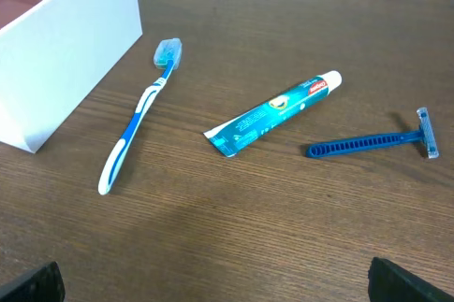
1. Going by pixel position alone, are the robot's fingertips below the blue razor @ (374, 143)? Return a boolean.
True
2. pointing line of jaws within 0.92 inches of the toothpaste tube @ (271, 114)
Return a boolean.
False
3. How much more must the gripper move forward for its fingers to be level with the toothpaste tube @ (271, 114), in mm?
186
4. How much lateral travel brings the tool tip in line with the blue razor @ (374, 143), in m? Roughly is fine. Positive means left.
-0.14
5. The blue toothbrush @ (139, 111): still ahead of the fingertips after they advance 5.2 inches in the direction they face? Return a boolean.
True
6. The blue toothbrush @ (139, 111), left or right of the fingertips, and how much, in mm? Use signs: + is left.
+60
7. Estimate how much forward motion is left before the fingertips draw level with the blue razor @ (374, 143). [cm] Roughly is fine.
17
